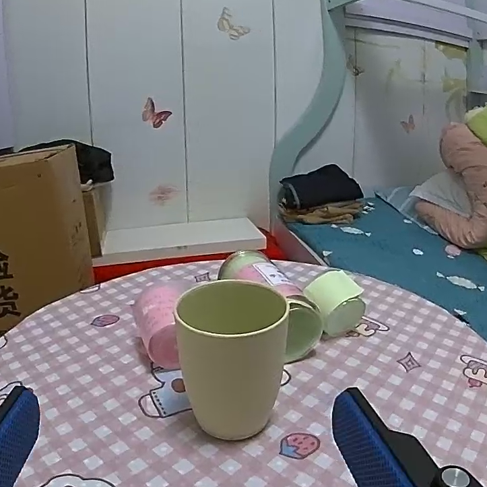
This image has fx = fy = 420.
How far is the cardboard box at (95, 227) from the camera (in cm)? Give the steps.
Physical size ~ 27.1 cm
Edge pixels: (92, 184), (98, 257)
Apparent size = sqrt((98 - 92)**2 + (257 - 184)**2) = 73 px
Distance from the camera = focal length * physical size / apparent size = 420 * 27.1 / 73 = 155.9 cm
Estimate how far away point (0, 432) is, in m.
0.09
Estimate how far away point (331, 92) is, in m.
1.63
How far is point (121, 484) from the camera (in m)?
0.27
